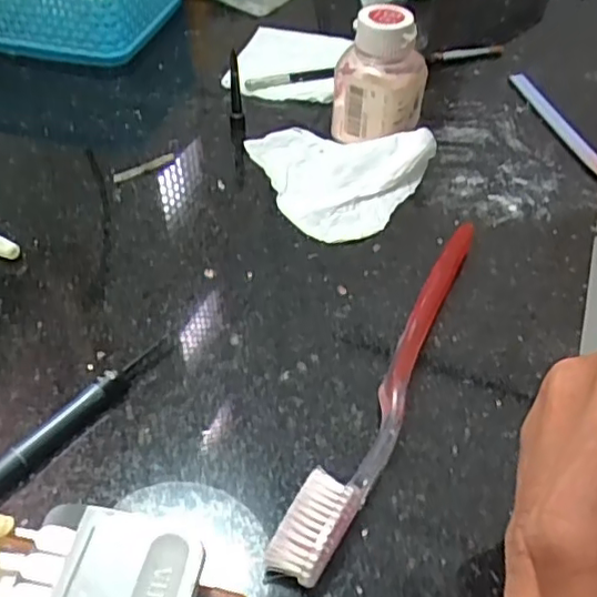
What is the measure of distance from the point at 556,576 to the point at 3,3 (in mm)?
439

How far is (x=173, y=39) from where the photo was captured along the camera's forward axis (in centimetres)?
47.8

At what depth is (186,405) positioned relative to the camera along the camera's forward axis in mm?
259

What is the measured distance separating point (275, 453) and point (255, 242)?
0.116m

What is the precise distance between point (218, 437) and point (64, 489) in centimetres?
5.5

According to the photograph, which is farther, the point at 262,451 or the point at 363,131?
the point at 363,131

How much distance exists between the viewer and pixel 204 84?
1.420ft

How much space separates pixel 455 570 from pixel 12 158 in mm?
296

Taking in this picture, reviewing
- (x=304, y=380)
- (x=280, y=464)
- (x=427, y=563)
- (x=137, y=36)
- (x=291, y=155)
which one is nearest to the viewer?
(x=427, y=563)

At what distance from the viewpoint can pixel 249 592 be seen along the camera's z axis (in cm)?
21.1

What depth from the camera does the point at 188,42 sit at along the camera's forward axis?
476 mm

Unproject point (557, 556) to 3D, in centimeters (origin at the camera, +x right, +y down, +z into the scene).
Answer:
(5.3, 5.2, 13.5)

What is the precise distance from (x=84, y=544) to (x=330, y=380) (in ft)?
0.368

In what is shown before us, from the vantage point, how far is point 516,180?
366 millimetres

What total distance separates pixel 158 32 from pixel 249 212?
20.4 centimetres

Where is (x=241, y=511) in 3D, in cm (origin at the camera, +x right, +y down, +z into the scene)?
(-1.9, 7.2, 22.9)

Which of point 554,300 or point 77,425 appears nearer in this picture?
point 77,425

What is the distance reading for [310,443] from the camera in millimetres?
248

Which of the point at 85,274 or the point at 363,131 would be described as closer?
the point at 85,274

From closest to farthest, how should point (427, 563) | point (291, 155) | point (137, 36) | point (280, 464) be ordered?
point (427, 563) < point (280, 464) < point (291, 155) < point (137, 36)

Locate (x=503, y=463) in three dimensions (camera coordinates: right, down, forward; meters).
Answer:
(0.075, 0.060, 0.243)

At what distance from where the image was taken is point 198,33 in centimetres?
47.6

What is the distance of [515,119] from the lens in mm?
411
